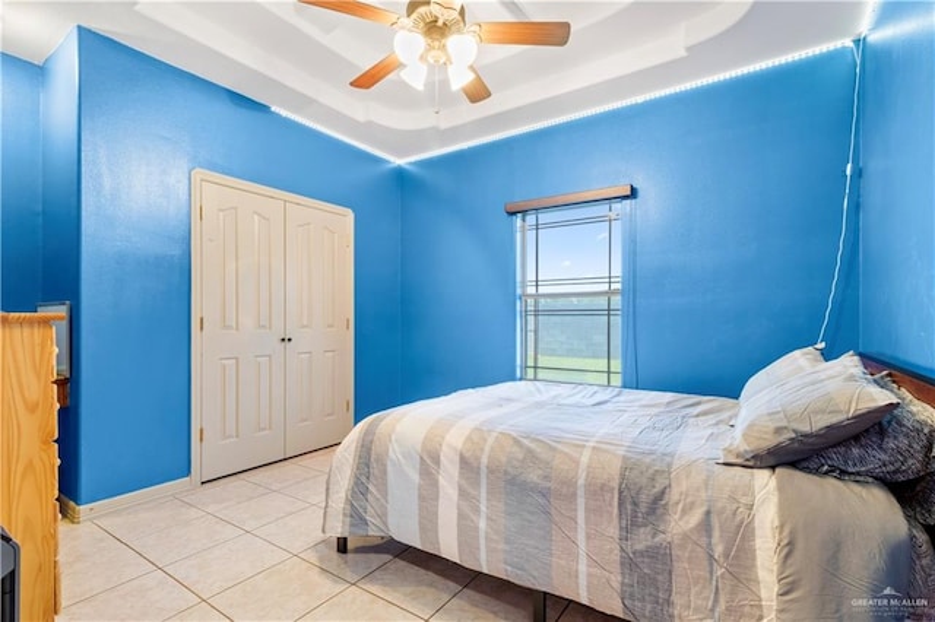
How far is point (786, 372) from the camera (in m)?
1.967
